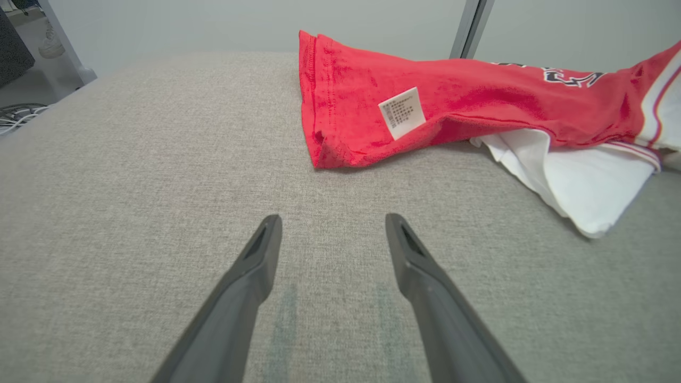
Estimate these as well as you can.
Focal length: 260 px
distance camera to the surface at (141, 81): 288 mm.
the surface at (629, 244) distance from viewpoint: 154 mm.
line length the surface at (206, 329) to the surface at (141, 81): 343 mm.
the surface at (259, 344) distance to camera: 120 mm.
